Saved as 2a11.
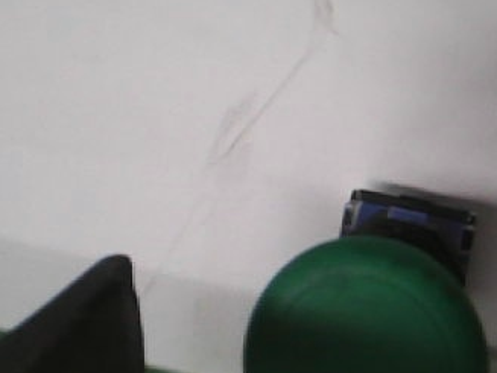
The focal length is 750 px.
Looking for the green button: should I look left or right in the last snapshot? right
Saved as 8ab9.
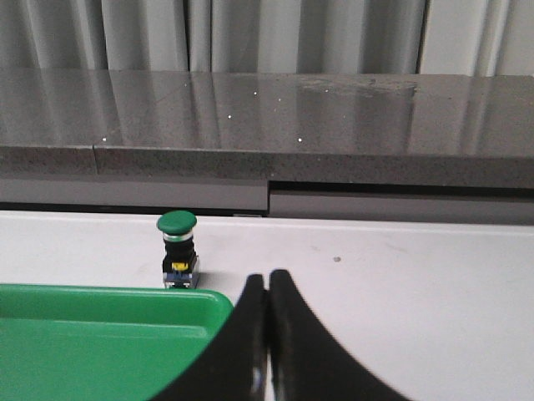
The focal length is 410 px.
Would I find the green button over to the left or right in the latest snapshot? left
